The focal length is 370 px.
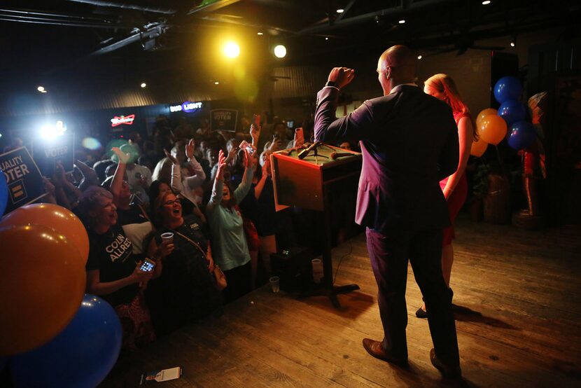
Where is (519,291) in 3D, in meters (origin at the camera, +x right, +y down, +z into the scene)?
(1.88, 0.80, 3.01)

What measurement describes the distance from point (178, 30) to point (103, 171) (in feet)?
7.23

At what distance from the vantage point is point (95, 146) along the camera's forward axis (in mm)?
8828

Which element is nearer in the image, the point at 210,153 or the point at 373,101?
the point at 373,101

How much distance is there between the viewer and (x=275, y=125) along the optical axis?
736 centimetres

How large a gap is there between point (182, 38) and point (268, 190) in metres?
3.84

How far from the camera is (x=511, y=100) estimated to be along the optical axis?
15.6 ft

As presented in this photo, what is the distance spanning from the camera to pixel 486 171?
500 cm

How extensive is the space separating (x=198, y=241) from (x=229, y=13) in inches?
205

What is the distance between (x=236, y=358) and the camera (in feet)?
8.07

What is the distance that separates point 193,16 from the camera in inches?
193

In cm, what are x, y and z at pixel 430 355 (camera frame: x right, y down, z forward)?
(86, 99, 225)

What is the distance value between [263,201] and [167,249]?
1.34 meters

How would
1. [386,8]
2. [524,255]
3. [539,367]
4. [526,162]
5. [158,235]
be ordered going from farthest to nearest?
[386,8], [526,162], [524,255], [158,235], [539,367]

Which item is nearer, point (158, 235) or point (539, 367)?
point (539, 367)

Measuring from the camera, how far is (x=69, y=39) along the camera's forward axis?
765cm

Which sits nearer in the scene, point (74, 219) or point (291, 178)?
point (74, 219)

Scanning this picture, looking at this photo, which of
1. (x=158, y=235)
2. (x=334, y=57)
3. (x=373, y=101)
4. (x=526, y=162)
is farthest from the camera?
(x=334, y=57)

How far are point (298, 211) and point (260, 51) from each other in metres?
5.09

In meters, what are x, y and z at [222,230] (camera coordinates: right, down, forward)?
(-0.58, 0.32, 3.17)

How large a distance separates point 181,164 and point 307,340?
2715 mm

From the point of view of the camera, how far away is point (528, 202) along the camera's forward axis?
4625 millimetres

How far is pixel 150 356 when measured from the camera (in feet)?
8.46
